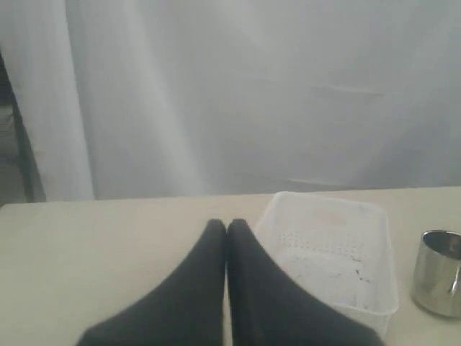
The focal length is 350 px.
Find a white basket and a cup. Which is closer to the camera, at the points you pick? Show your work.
White basket: pixel (330, 243), depth ~ 50.8 cm
Cup: pixel (436, 290), depth ~ 39.8 cm
Comparison: 39.8 < 50.8
Closer: cup
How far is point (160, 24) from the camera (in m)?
0.79
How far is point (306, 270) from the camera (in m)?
0.48
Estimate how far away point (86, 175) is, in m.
0.81
